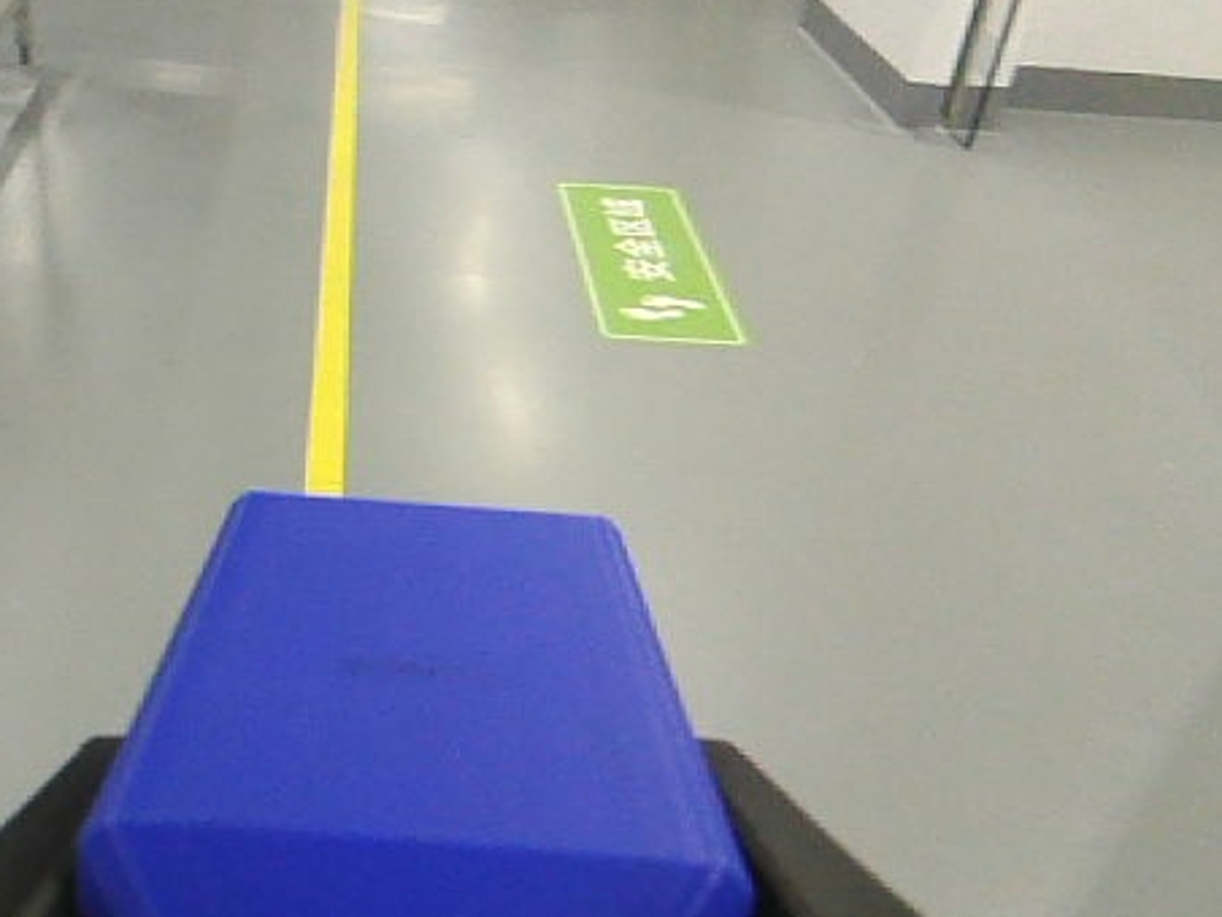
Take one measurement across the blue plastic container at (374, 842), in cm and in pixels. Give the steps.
True span ≈ 4.5 cm
Edges: (82, 844), (733, 840)
Span in the image = √((733 - 82)² + (844 - 840)²) = 651 px
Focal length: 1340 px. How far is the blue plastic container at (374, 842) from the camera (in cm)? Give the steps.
Distance = focal length × true span / span in the image = 1340 × 4.5 / 651 = 9.3 cm
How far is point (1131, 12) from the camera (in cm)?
360.4
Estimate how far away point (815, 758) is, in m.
1.55
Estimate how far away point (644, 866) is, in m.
0.09
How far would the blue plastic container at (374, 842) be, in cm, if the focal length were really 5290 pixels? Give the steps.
Distance = focal length × true span / span in the image = 5290 × 4.5 / 651 = 36.6 cm
